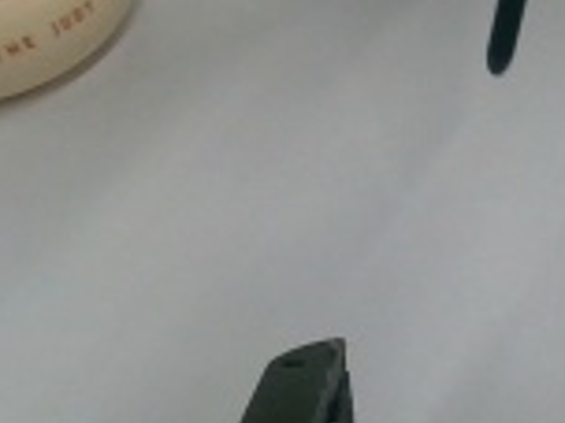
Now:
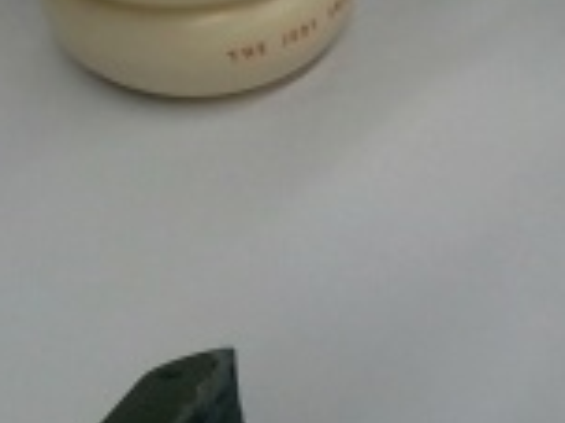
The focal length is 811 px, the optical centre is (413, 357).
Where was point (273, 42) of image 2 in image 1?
[41, 33]
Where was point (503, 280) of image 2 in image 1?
[333, 272]
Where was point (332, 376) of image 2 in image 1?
[147, 411]
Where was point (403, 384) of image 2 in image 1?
[227, 408]
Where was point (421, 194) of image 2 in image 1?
[238, 185]
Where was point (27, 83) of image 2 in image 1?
out of view
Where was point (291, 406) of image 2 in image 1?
out of view
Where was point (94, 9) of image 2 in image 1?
out of view
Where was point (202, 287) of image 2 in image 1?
out of view
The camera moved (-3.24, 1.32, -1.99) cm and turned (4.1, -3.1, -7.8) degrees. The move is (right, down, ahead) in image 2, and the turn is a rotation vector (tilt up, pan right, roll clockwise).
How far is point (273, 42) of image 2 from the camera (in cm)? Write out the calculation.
Match in image 1: (41, 33)
Lens distortion: small
With the camera's turn undone = (41, 33) rotated by (-4.1, 3.1, 7.8) degrees = (143, 63)
Disparity in x = 143 − 273 = -130 px
Pixels from centre = 143 − 413 = -270 px
Depth = (focal length × move right − pixels from centre × move ahead) ÷ disparity = (811 × (-3.24) − (-270) × (-1.99)) ÷ (-130) = (-2627.64 − 537.3) ÷ (-130) = -3164.94 ÷ (-130) = 24.3 cm
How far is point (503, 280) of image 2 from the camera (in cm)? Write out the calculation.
Match in image 1: (333, 272)
Lens distortion: small
With the camera's turn undone = (333, 272) rotated by (-4.1, 3.1, 7.8) degrees = (386, 323)
Disparity in x = 386 − 503 = -117 px
Pixels from centre = 386 − 413 = -27 px
Depth = (focal length × move right − pixels from centre × move ahead) ÷ disparity = (811 × (-3.24) − (-27) × (-1.99)) ÷ (-117) = (-2627.64 − 53.73) ÷ (-117) = -2681.37 ÷ (-117) = 22.9 cm
